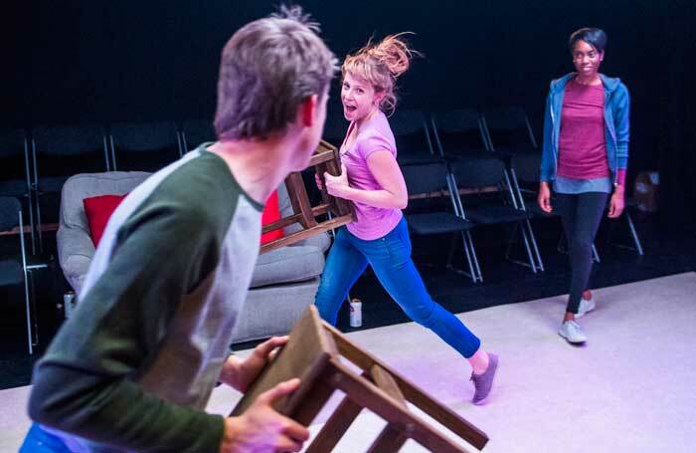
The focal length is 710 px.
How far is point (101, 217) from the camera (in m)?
3.953
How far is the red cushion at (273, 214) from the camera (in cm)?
425.4
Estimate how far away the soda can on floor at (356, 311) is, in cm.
415.2
